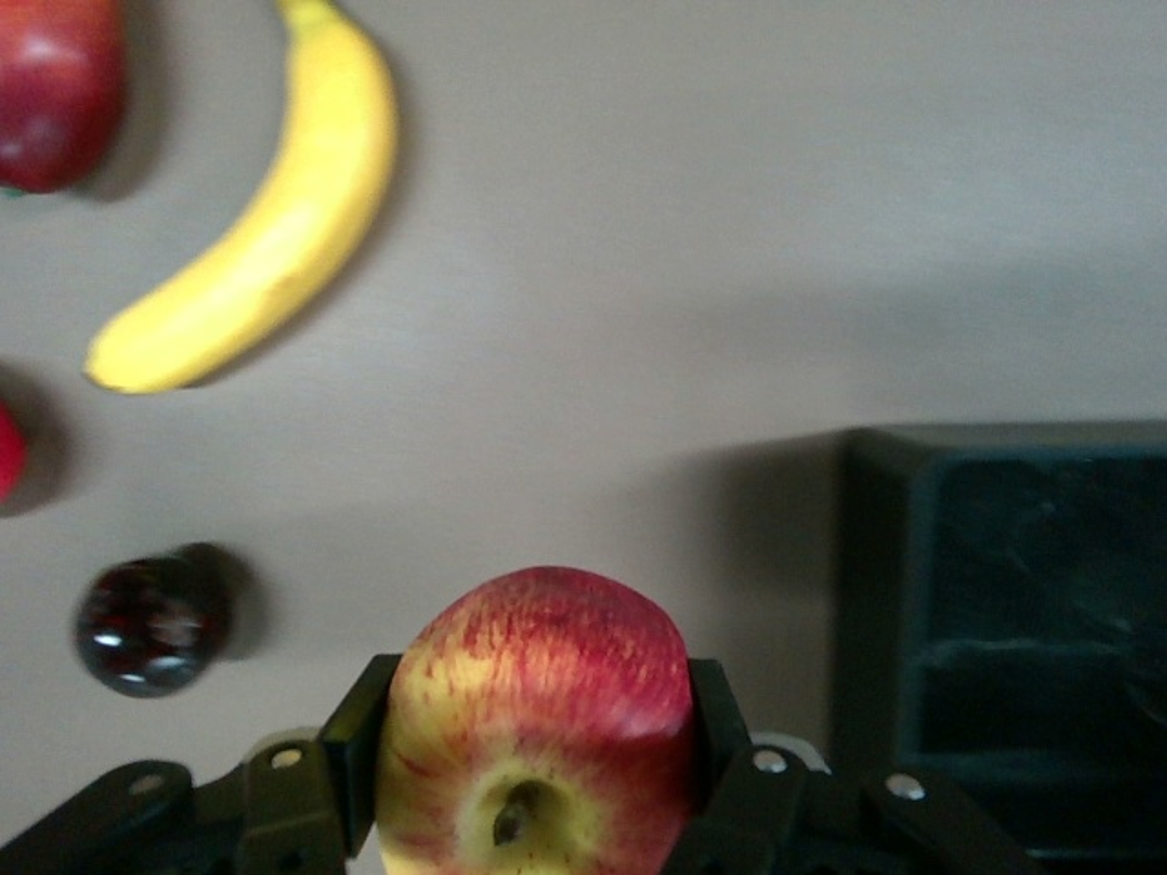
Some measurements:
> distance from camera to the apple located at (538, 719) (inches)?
5 in.
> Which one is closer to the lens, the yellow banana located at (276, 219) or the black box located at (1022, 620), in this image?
The yellow banana.
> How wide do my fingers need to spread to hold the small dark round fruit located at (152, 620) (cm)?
6 cm.
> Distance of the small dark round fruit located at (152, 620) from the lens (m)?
0.29 m.
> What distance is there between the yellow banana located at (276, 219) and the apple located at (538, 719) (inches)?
9 in.
